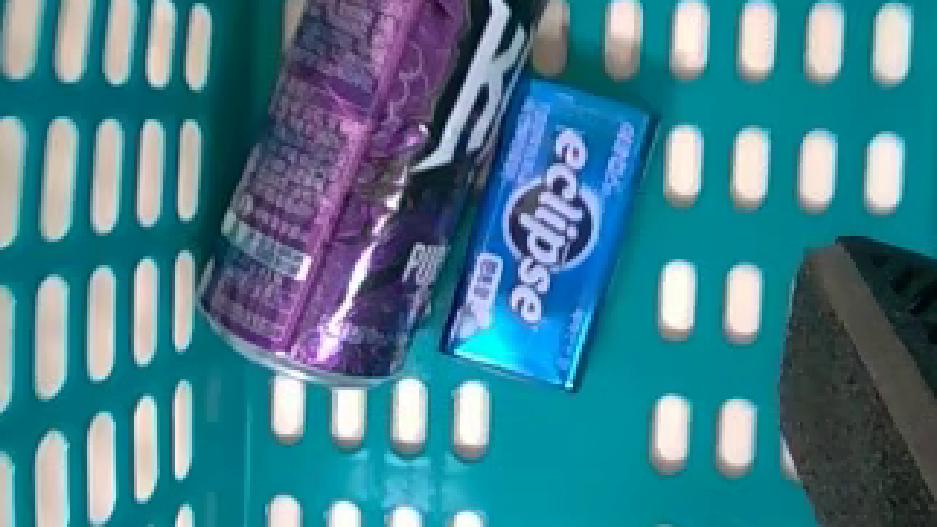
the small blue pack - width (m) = 0.036
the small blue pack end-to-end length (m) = 0.074
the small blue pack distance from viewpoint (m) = 0.292
